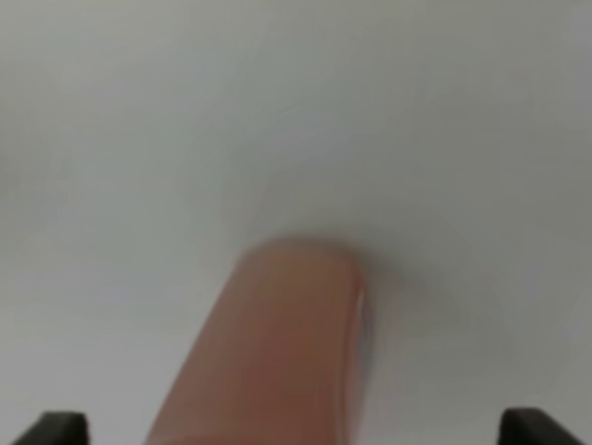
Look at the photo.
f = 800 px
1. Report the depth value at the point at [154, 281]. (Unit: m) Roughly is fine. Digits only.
0.18
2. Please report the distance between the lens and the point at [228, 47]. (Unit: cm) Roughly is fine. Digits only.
17
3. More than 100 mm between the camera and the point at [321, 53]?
Yes.
